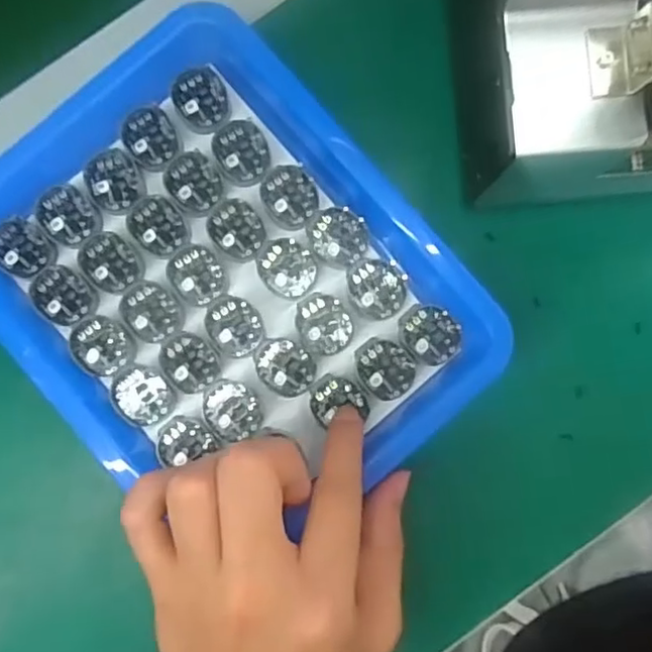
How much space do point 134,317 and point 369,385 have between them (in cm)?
11.1

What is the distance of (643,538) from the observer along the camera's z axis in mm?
393

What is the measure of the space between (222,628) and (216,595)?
0.012 m

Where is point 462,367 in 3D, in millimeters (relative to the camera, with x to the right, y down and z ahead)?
(61, 19, 288)

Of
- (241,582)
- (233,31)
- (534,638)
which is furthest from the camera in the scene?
(534,638)

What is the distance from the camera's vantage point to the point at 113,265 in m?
0.297

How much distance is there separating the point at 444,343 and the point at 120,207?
0.527 ft

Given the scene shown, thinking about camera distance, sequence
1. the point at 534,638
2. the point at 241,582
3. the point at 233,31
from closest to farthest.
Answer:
the point at 241,582 → the point at 233,31 → the point at 534,638

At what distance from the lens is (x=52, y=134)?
0.293 meters

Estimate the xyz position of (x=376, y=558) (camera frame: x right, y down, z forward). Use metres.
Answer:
(0.021, 0.096, 0.269)

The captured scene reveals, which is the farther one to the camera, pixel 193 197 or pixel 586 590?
pixel 586 590

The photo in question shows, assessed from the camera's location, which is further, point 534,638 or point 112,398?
point 534,638

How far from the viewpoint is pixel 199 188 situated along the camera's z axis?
29.9 cm

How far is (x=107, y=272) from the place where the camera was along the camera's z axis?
0.976ft

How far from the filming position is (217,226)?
0.298 m

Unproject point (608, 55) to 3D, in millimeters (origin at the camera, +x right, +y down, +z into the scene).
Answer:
(100, -96, 231)

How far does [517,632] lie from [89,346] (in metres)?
0.299

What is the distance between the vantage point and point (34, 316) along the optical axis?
0.965 ft

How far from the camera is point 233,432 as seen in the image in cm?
29.1

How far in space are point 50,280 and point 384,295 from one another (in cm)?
15.2

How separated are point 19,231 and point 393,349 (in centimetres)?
17.9

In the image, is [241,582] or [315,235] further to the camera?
[315,235]

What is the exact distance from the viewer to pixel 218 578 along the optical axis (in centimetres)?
22.7
